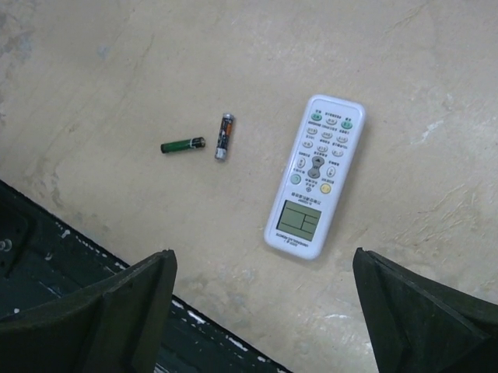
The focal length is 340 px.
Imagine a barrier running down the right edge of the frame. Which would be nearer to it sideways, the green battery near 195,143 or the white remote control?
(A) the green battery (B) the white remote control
(B)
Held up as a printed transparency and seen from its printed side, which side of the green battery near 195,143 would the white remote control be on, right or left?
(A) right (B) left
(A)
